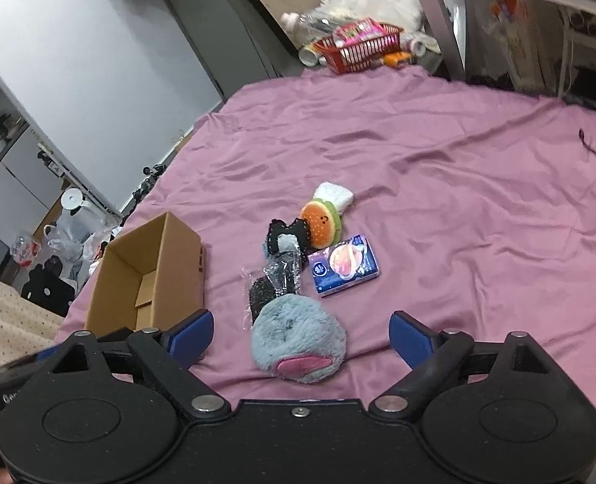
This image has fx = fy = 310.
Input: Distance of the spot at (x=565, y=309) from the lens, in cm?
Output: 23.0 centimetres.
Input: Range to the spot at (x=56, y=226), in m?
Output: 1.475 metres.
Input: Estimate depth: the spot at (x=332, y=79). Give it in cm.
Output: 61.7 centimetres.
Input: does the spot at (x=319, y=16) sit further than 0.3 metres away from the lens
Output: Yep.
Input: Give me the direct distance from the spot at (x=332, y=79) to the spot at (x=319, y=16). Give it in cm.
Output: 28.8 centimetres.
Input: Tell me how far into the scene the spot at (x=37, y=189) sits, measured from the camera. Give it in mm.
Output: 1843 millimetres.
